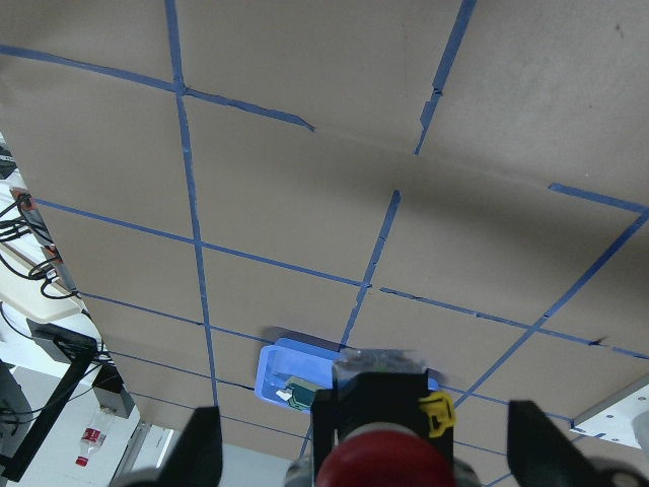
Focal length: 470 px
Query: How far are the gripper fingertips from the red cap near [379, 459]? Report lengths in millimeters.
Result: 36 mm.
